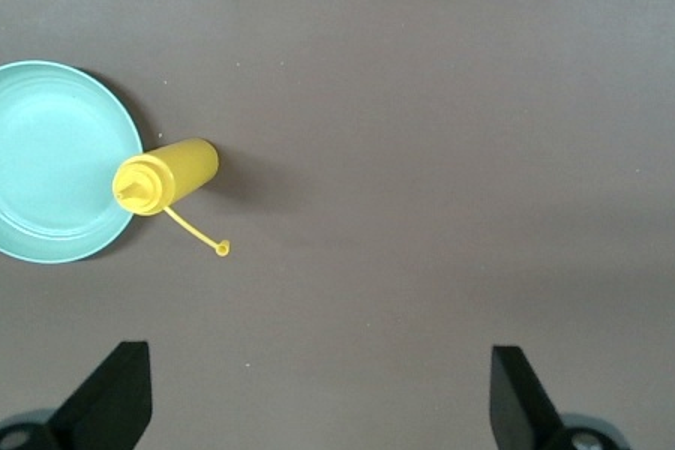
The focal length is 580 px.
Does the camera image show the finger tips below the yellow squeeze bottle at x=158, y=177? Yes.
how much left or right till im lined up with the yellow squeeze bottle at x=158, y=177 14.1 cm left.
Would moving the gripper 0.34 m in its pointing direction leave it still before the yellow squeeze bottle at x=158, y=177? No.
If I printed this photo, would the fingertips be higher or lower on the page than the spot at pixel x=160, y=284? Lower.
